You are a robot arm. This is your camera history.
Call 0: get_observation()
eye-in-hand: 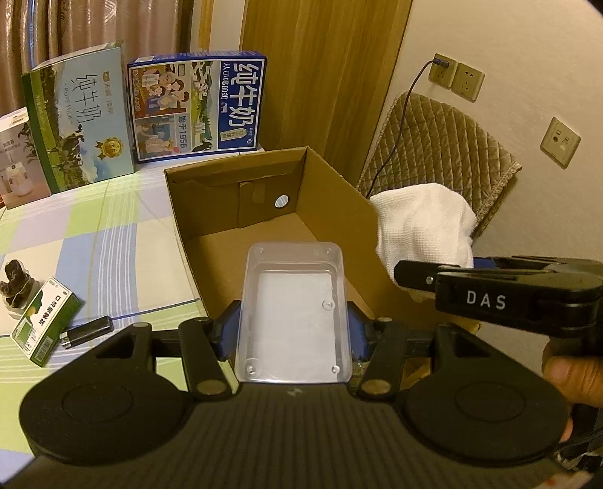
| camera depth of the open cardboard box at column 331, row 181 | 37.0 cm |
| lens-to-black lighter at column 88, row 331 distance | 26.8 cm |
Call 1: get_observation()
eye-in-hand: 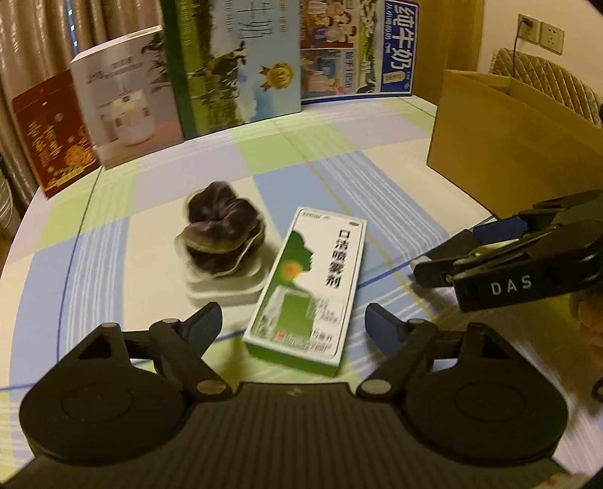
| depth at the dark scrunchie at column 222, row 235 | 15.9 cm |
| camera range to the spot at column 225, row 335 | 17.8 cm |
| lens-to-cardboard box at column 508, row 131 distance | 19.5 cm |
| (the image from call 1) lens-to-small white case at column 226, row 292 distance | 18.1 cm |
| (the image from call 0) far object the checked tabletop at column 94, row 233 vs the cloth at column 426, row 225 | The checked tabletop |
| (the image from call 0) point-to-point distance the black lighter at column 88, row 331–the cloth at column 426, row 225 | 37.6 cm |
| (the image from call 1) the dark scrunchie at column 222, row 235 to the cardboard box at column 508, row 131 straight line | 26.8 cm |
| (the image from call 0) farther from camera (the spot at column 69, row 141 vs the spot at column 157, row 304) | The spot at column 69, row 141 |
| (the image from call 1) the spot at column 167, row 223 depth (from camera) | 25.7 cm |
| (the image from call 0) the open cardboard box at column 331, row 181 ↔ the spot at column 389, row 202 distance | 19.5 cm |
